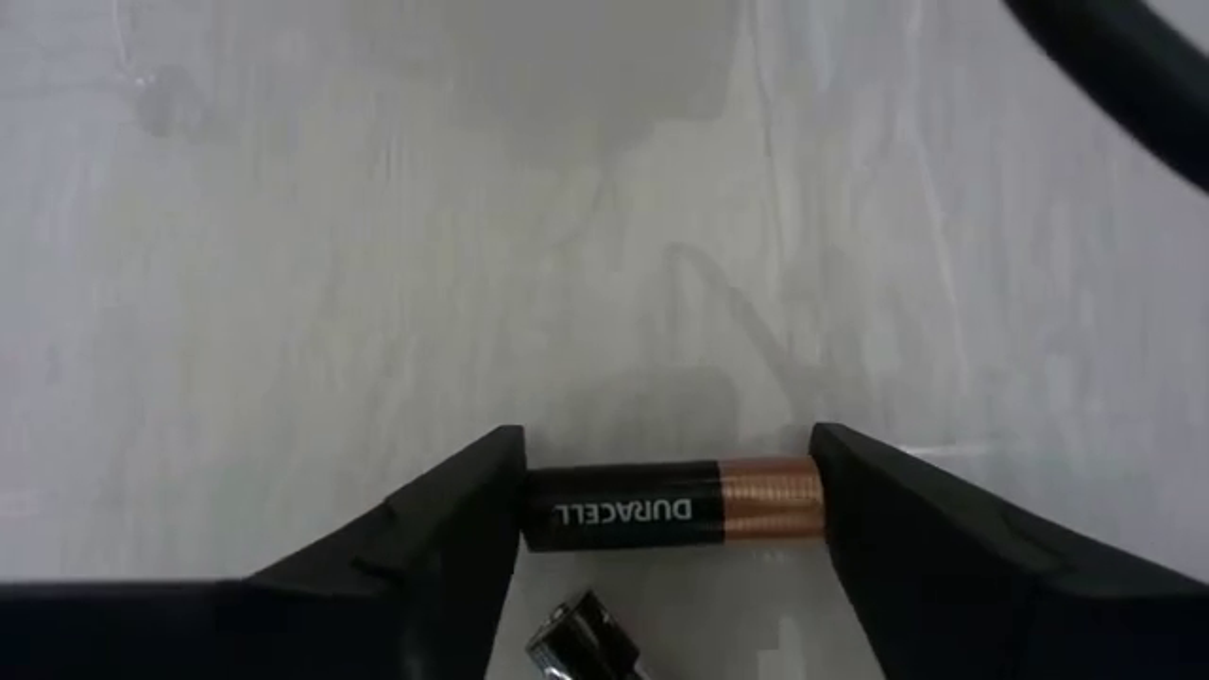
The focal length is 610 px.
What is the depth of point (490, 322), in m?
0.111
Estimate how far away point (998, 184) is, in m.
0.108
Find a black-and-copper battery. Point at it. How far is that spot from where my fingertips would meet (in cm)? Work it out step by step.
Where the fingertips would meet: at (665, 453), depth ≈ 11.0 cm
Black-and-copper battery: at (707, 501), depth ≈ 9.5 cm
Forward = object depth - fingertip depth = 9.5 - 11.0 = -1.5 cm
Right of the fingertips ≈ 0.5 cm
Down from the fingertips ≈ 0.5 cm
Distance = √(forward² + right² + down²) = √((-1.5)² + 0.5² + 0.5²) = 1.7 cm
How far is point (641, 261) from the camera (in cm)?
11.1
